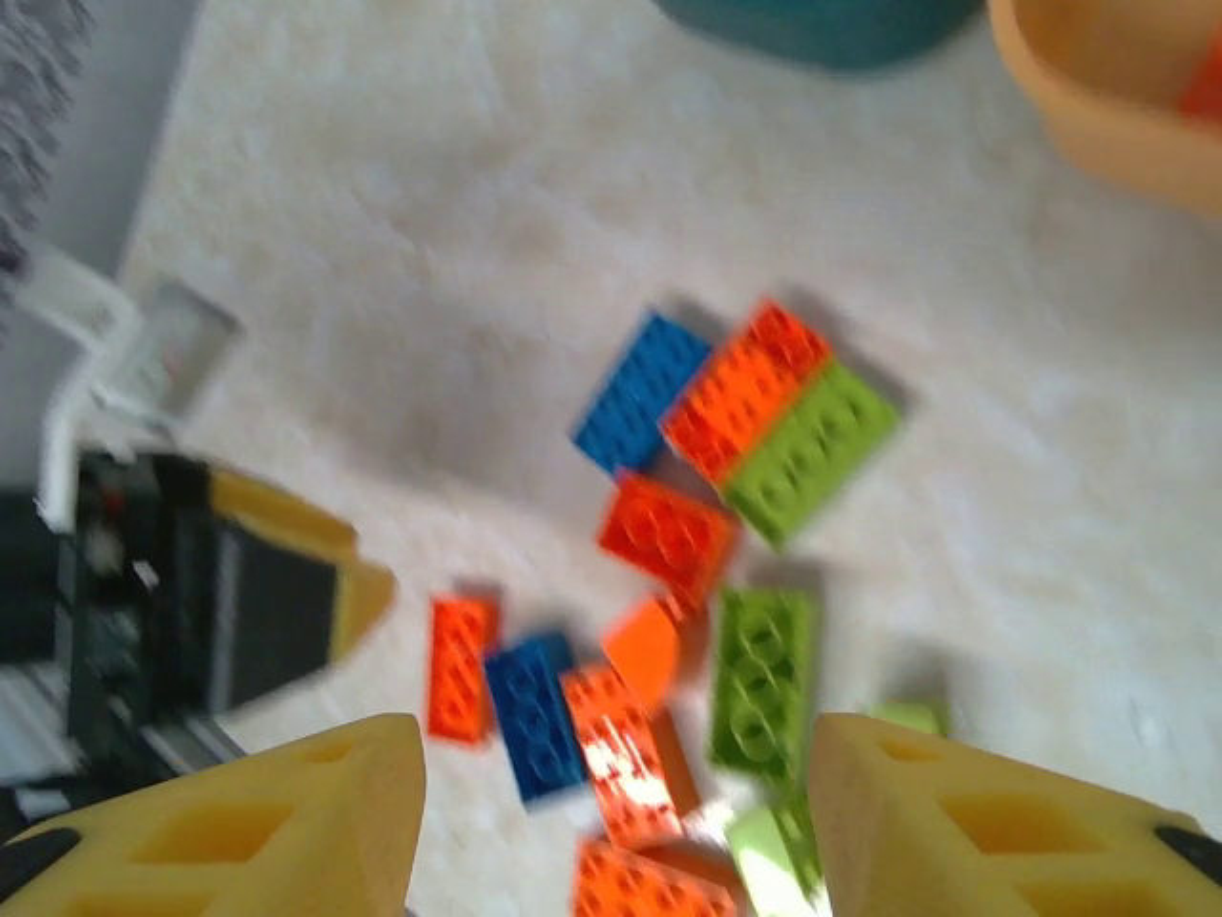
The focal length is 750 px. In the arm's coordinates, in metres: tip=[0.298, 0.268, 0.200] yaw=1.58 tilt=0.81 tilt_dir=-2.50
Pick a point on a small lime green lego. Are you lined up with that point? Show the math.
Small lime green lego: pixel (770, 839)
Where the gripper would land if lowered straight down: (907, 650)
Error right in the image ≈ -0.039 m
Error up in the image ≈ -0.059 m
Image right, in the arm's axes = (cos(yaw), sin(yaw)) = (cos(1.58), sin(1.58)) = (-0.009, 1.000)
Image up, in the arm's axes = (-sin(yaw), cos(yaw)) = (-1.000, -0.009)
Move = error right · image right + error up · image up = -0.039 · (-0.009, 1.000) + (-0.059) · (-1.000, -0.009) = (0.059, -0.038) m
New position = tip + move = (0.298, 0.268) + (0.059, -0.038) = (0.357, 0.230) m
Length of the move = √(0.059² + (-0.038)²) = 0.070 m
Lined up (within 0.02 m)? 0.070 ≥ 0.02, so no
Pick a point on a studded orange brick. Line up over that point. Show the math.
Studded orange brick: pixel (464, 621)
Where the gripper would land if lowered straight down: (907, 650)
Error right in the image ≈ -0.184 m
Error up in the image ≈ 0.008 m
Image right, in the arm's axes = (cos(yaw), sin(yaw)) = (cos(1.58), sin(1.58)) = (-0.009, 1.000)
Image up, in the arm's axes = (-sin(yaw), cos(yaw)) = (-1.000, -0.009)
Move = error right · image right + error up · image up = -0.184 · (-0.009, 1.000) + 0.008 · (-1.000, -0.009) = (-0.006, -0.184) m
New position = tip + move = (0.298, 0.268) + (-0.006, -0.184) = (0.292, 0.084) m
Length of the move = √((-0.006)² + (-0.184)²) = 0.184 m
Lined up before moving (within 0.02 m)? 0.184 ≥ 0.02, so no
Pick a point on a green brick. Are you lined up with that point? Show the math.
Green brick: pixel (837, 421)
Where the gripper would land if lowered straight down: (907, 650)
Error right in the image ≈ -0.016 m
Error up in the image ≈ 0.078 m
Image right, in the arm's axes = (cos(yaw), sin(yaw)) = (cos(1.58), sin(1.58)) = (-0.009, 1.000)
Image up, in the arm's axes = (-sin(yaw), cos(yaw)) = (-1.000, -0.009)
Move = error right · image right + error up · image up = -0.016 · (-0.009, 1.000) + 0.078 · (-1.000, -0.009) = (-0.078, -0.017) m
New position = tip + move = (0.298, 0.268) + (-0.078, -0.017) = (0.220, 0.251) m
Length of the move = √((-0.078)² + (-0.017)²) = 0.080 m
Lined up (within 0.02 m)? 0.080 ≥ 0.02, so no
